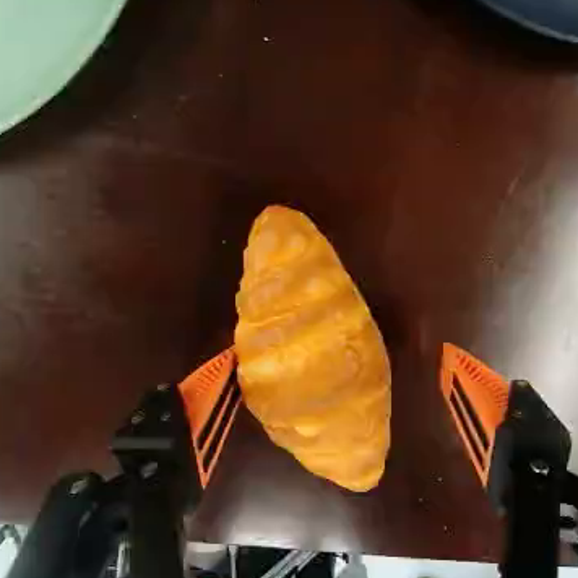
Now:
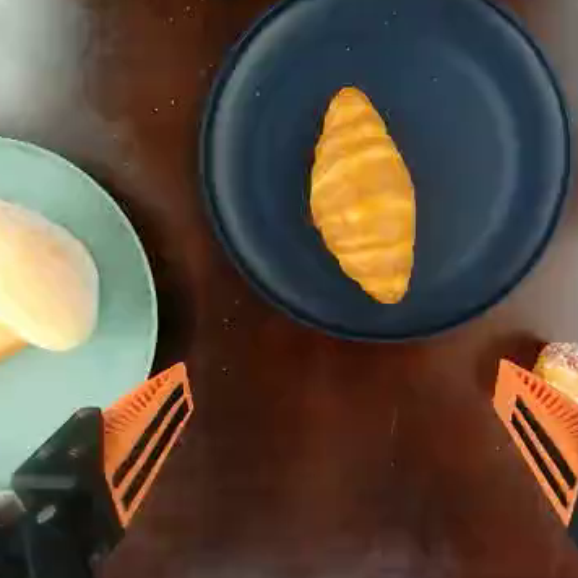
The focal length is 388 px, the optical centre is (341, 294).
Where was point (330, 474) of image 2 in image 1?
[400, 254]
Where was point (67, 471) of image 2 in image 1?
on the gripper
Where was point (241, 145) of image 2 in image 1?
out of view
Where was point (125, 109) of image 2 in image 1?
out of view
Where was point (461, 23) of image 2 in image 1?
out of view
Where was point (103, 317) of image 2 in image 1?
out of view
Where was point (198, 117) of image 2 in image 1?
out of view
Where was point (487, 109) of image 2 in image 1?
out of view
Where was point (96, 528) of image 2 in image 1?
on the gripper
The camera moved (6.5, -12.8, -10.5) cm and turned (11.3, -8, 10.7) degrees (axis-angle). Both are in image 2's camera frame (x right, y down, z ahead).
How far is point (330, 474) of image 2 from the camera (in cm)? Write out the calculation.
In image 1: (400, 254)
Lens distortion: small
Corrected for the turn = (400, 254) rotated by (-11.3, 8, -10.7) degrees = (455, 315)
Shift in y = 315 - 474 = -159 px
Pixels from centre = 315 - 294 = 21 px
Depth = (focal length · move down - pixels from centre · move ahead) / shift = (388 · (-12.8) - 21 · (-10.5)) / (-159) = (-4966.4 - (-220.5)) / (-159) = -4745.9 / (-159) = 29.8 cm
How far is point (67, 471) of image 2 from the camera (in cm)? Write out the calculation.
In image 1: it moves with the camera, so can't triangulate
Depth ≈ 10.7 cm
